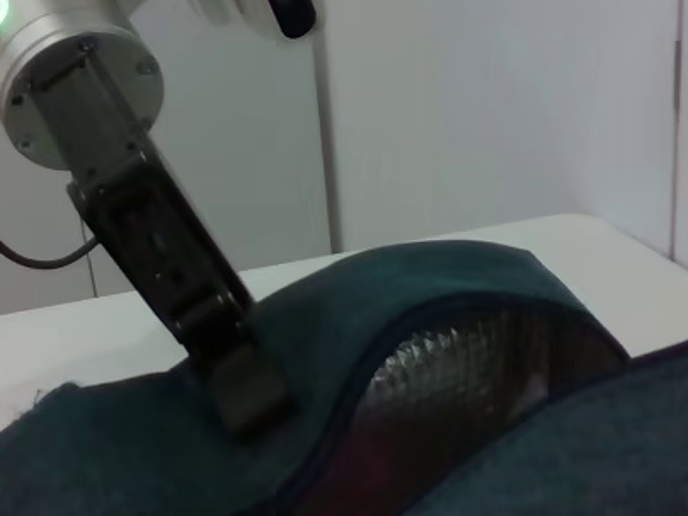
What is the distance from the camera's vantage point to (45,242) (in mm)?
1601

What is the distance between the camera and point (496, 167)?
1.016m

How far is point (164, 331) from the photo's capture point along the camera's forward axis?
2.345 ft

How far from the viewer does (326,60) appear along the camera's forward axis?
1517 millimetres

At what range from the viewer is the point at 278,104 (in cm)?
157.3

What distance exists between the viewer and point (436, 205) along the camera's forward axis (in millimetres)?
1201

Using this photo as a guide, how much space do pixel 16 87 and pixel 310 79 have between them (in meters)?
1.224

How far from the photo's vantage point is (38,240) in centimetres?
159.7

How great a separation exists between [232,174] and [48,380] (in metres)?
0.975

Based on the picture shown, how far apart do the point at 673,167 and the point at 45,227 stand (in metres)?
1.099

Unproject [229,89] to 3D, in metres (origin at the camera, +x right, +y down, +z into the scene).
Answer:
(-0.174, -0.255, 1.545)

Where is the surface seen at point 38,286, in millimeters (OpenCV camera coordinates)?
(-489, 47, 1631)

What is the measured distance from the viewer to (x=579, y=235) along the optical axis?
2.779 feet

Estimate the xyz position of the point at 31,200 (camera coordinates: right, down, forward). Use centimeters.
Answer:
(-48.1, -8.9, 156.7)

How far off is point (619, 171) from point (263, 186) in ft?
2.927

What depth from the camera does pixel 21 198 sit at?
5.125 feet

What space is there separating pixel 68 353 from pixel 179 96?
0.900 metres
